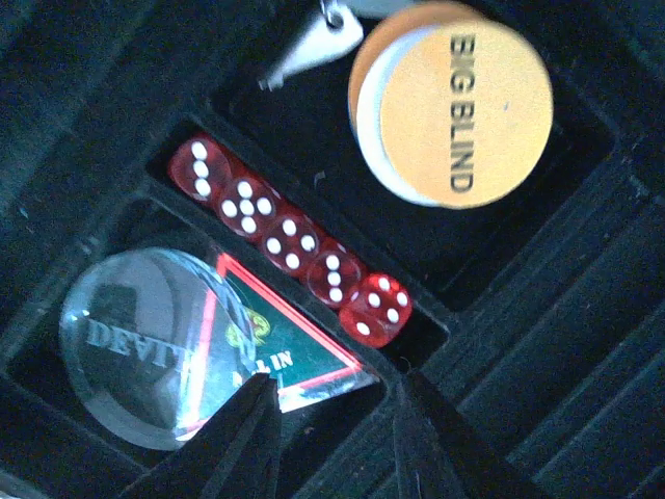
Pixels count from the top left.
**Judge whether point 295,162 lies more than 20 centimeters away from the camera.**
No.

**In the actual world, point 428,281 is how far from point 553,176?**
Just about 5.2 centimeters.

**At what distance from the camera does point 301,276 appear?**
Somewhere near 12.3 centimeters.

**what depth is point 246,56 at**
It's about 11.5 centimeters away.

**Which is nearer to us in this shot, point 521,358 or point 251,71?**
Point 251,71, I think.

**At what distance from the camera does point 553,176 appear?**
It's roughly 13.0 centimeters from the lens.

